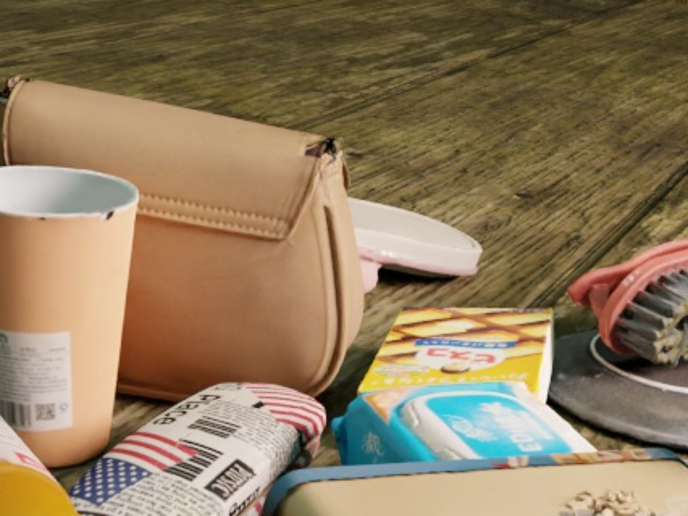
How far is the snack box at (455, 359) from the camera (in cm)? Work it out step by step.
Endpoints: (377, 349), (553, 357)
Actual size ≈ 9.1 cm
Apparent size = √((553 − 377)² + (357 − 349)²) = 176 px
Focal length ≈ 1480 px
Depth = focal length × actual size ÷ apparent size = 1480 × 9.1 ÷ 176 = 76.5 cm
